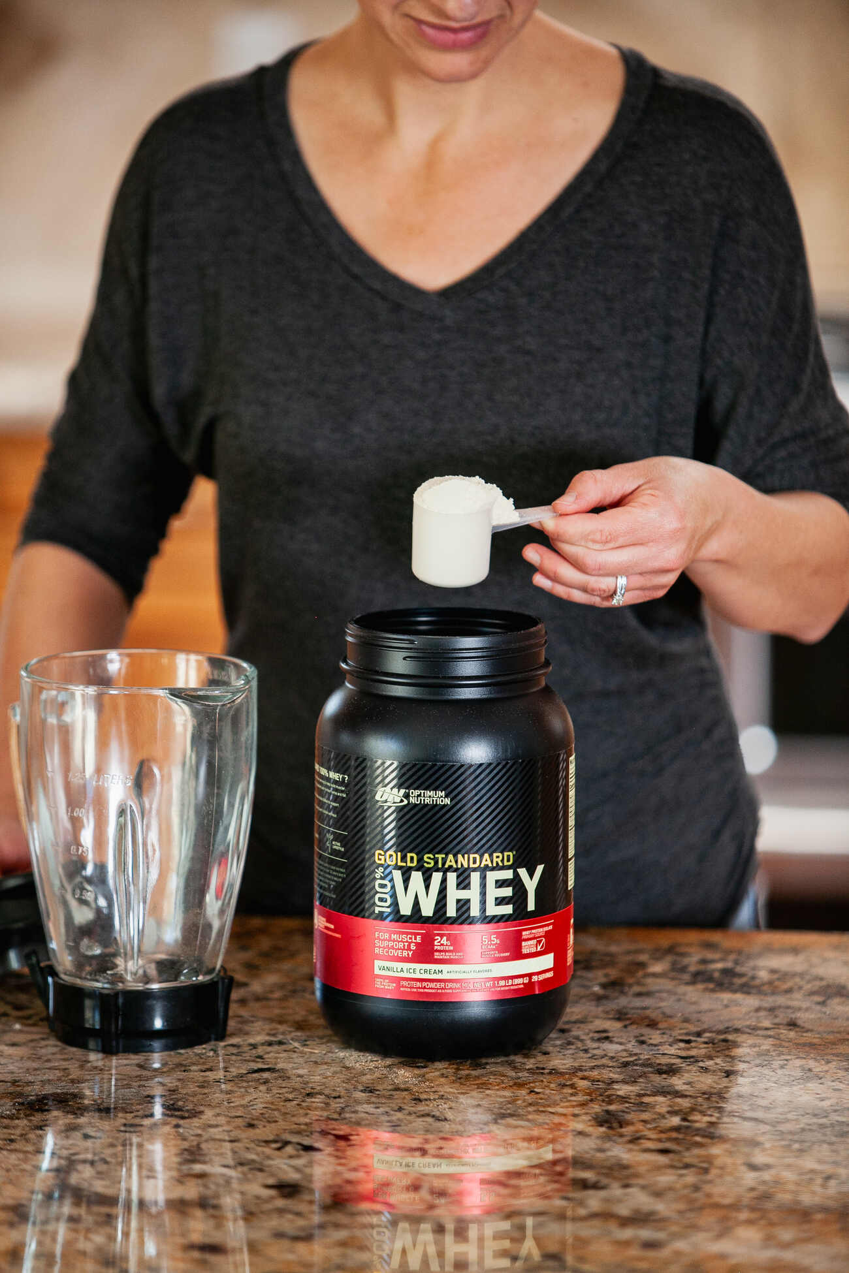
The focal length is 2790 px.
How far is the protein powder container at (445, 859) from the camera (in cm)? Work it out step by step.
Opposite edges: (445, 607), (445, 1058)
Physical size ≈ 25.0 cm
Size in the image = 1058 - 607 = 451 px
Depth = focal length · physical size / size in the image = 2790 · 25.0 / 451 = 154.7 cm
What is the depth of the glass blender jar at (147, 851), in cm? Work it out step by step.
Opposite edges: (131, 649), (131, 1051)
Physical size ≈ 23.4 cm
Size in the image = 1051 - 649 = 402 px
Depth = focal length · physical size / size in the image = 2790 · 23.4 / 402 = 162.4 cm
